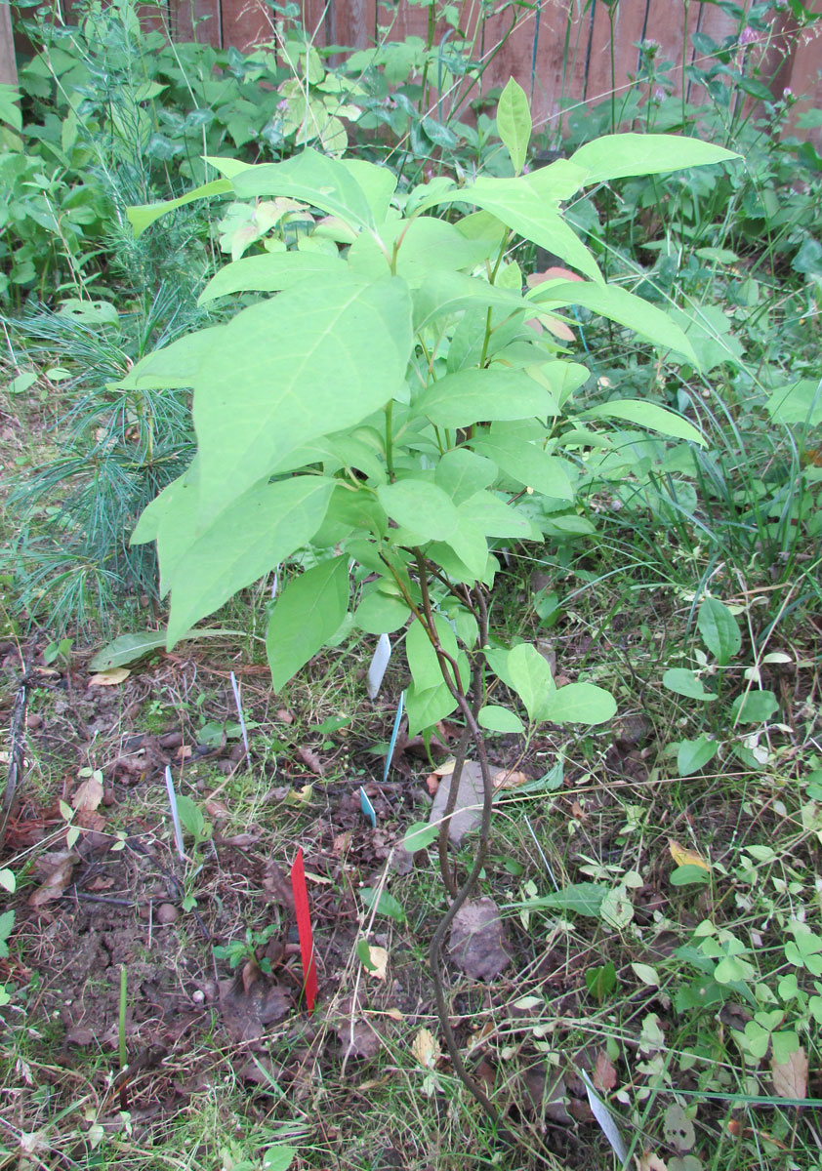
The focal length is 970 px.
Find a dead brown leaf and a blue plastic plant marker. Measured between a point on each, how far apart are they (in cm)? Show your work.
Dead brown leaf: at (479, 939), depth ≈ 86.7 cm
Blue plastic plant marker: at (393, 734), depth ≈ 93.7 cm
Offset across the image ≈ 18.8 cm
Depth offset = 93.7 - 86.7 = 7.0 cm
Distance = √(offset across the image² + depth offset²) = √(18.8² + 7.0²) = 20.1 cm
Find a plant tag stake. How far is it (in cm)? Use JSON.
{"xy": [305, 930], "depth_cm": 76.3}
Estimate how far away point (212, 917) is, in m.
0.89
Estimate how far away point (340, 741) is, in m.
1.04
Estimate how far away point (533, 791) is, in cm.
96.5
